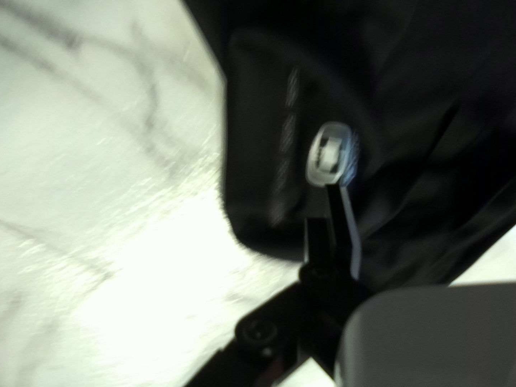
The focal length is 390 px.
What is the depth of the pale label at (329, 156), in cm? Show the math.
Actual span ≈ 2.5 cm
Opposite edges: (326, 172), (333, 137)
Span in pixels = √((333 − 326)² + (172 − 137)²) = 36 px
Distance from the camera = focal length × actual span ÷ span in pixels = 390 × 2.5 ÷ 36 = 27.1 cm
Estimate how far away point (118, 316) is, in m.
0.321
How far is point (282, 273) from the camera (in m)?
0.362
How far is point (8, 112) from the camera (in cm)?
23.2
